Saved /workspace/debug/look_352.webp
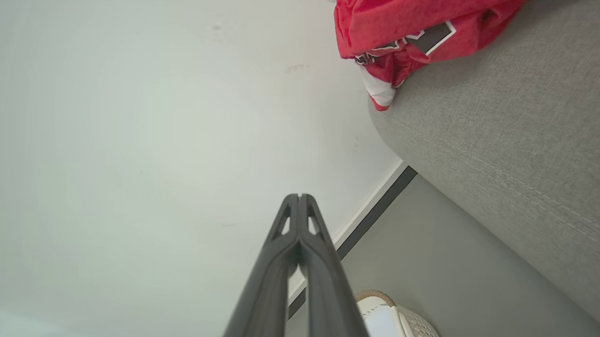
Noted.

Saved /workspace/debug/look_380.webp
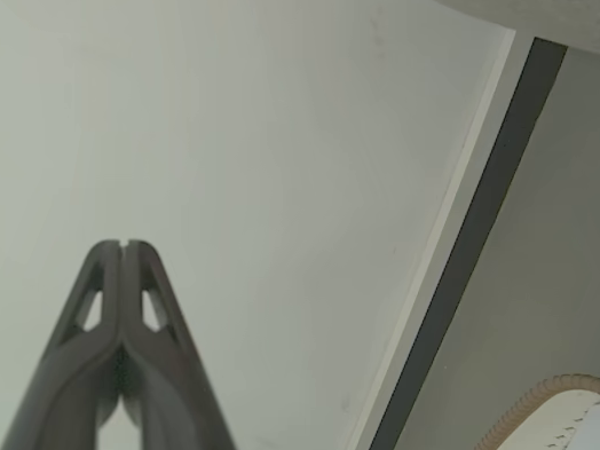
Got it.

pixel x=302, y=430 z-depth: 32 in
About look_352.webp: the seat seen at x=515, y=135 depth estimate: 7 in
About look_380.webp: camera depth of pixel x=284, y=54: 22 in
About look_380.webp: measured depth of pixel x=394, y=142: 26 in
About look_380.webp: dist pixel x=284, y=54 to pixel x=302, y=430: 21 in
